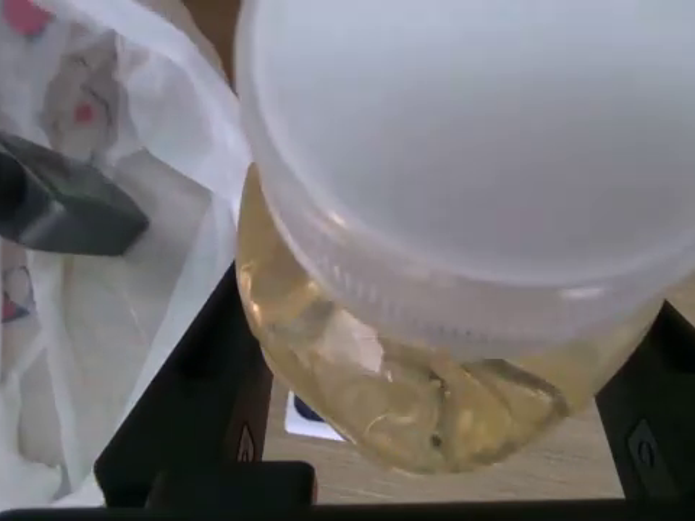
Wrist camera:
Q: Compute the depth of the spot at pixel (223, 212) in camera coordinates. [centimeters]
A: 32.7
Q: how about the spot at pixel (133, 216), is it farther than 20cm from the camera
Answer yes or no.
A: yes
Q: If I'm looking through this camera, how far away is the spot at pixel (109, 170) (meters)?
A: 0.336
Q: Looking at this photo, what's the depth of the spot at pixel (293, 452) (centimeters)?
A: 31.7
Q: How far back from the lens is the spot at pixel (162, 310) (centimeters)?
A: 33.4
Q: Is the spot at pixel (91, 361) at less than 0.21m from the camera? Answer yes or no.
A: no
